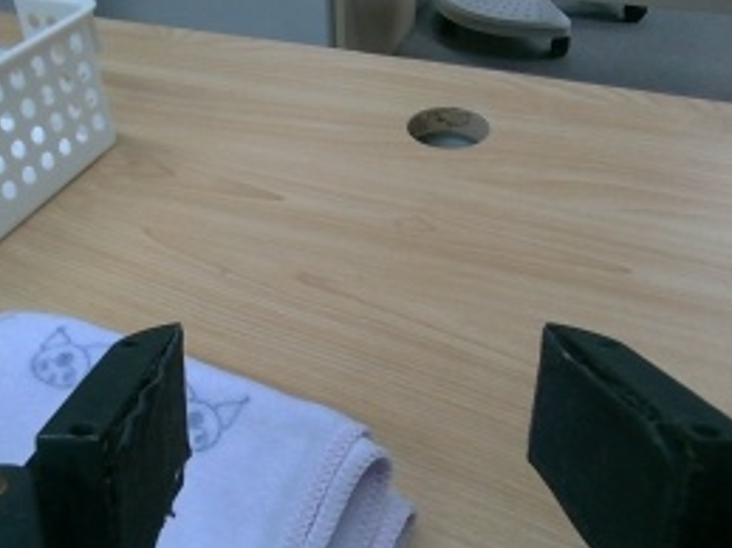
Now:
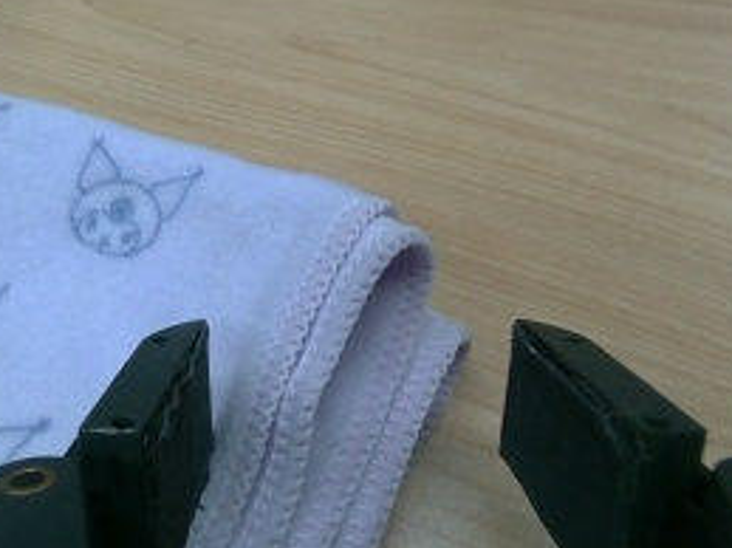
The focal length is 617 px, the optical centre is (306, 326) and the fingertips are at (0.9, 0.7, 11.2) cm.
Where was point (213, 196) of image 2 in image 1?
[255, 415]
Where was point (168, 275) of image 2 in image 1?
[225, 466]
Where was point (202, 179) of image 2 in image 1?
[248, 403]
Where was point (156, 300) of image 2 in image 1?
[218, 483]
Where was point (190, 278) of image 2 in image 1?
[240, 468]
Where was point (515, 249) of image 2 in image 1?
[449, 444]
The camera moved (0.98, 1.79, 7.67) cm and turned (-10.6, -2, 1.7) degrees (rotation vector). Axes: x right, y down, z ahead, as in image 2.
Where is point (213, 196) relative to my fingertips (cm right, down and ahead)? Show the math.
Match in image 1: (255, 415)
Lens distortion: small
Corrected for the turn = (255, 415) rotated by (10.6, 2, -1.7) degrees = (278, 301)
Shift in y = 301 - 196 = 105 px
Pixels from centre = 301 - 326 = -25 px
Depth = (focal length * move down - pixels from centre * move ahead) / shift = (617 * 1.79 - (-25) * 7.67) / 105 = (1104.43 - (-191.75)) / 105 = 1296.18 / 105 = 12.3 cm
Right of the camera = (x - centre x) * depth / focal length = (213 - 306) * 12.3 / 617 = -1.9 cm
Down from the camera = (y - centre y) * depth / focal length = (196 - 326) * 12.3 / 617 = -2.6 cm
From the fingertips = (right, down, depth) - fingertips = (-1.9, -2.6, 12.3) - (0.9, 0.7, 11.2) = (-2.8, -3.3, 1.1) cm
Would the fingertips close on that exact spot? no
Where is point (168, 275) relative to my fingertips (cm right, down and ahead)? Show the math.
Match in image 1: (225, 466)
Lens distortion: small
Corrected for the turn = (225, 466) rotated by (10.6, 2, -1.7) degrees = (251, 351)
Shift in x = 251 - 168 = 83 px
Pixels from centre = 251 - 306 = -55 px
Depth = (focal length * move right - pixels from centre * move ahead) / shift = (617 * 0.98 - (-55) * 7.67) / 83 = (604.66 - (-421.85)) / 83 = 1026.51 / 83 = 12.4 cm
Right of the camera = (x - centre x) * depth / focal length = (168 - 306) * 12.4 / 617 = -2.8 cm
Down from the camera = (y - centre y) * depth / focal length = (275 - 326) * 12.4 / 617 = -1.0 cm
From the fingertips = (right, down, depth) - fingertips = (-2.8, -1.0, 12.4) - (0.9, 0.7, 11.2) = (-3.7, -1.7, 1.2) cm
Would the fingertips close on that exact spot? no
